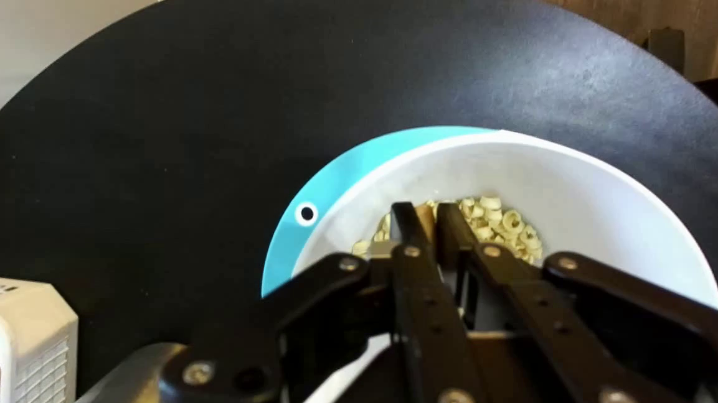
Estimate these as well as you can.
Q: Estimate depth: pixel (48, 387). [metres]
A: It's about 0.449 meters away.
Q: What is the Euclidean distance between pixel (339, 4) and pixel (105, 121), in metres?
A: Looks like 0.265 meters.
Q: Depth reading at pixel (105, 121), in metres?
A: Its depth is about 0.462 meters.
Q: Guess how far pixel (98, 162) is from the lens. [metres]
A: Approximately 0.468 meters.
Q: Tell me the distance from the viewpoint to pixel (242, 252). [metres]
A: It's 0.473 meters away.
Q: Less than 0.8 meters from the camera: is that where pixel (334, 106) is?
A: Yes
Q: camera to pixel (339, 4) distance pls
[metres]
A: I'd estimate 0.438 meters.
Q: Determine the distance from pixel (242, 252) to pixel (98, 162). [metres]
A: Approximately 0.176 meters.
